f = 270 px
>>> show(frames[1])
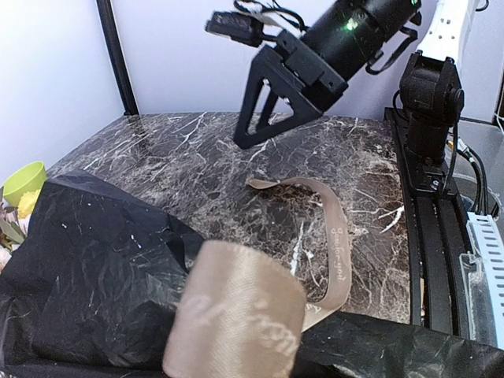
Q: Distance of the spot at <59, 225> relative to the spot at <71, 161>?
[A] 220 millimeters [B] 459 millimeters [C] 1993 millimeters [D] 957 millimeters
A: [B]
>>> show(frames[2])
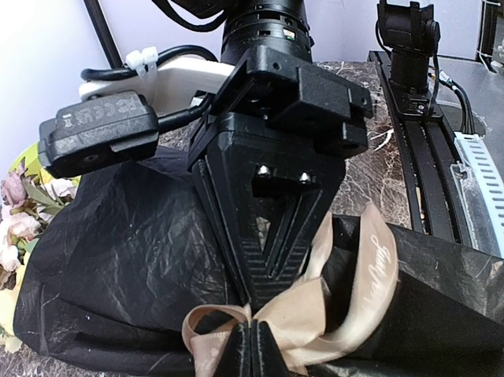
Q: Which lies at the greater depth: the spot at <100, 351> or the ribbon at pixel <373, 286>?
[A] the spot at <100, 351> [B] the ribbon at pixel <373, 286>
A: [A]
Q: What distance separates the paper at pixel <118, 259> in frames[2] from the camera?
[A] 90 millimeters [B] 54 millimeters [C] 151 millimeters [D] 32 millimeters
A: [C]
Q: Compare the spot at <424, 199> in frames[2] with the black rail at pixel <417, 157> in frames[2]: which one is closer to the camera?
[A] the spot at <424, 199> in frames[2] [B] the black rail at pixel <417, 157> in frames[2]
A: [A]
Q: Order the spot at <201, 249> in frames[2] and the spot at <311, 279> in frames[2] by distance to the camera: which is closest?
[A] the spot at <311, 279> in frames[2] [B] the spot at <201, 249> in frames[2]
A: [A]
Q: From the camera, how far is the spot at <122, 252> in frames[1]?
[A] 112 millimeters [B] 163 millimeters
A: [B]
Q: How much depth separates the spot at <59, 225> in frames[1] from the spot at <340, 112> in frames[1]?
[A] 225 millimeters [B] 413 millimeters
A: [B]
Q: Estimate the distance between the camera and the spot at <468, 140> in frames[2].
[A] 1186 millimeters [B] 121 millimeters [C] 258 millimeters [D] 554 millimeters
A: [C]
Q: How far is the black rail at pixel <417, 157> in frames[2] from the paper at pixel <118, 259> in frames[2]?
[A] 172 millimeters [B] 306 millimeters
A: [B]
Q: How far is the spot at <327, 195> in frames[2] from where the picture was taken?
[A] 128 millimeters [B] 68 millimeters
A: [A]
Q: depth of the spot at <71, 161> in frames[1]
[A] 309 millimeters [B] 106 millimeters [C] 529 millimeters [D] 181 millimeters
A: [C]
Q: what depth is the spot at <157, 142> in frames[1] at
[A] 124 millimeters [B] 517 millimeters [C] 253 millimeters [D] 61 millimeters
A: [B]
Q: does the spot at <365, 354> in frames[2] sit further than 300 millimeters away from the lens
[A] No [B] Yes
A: [A]
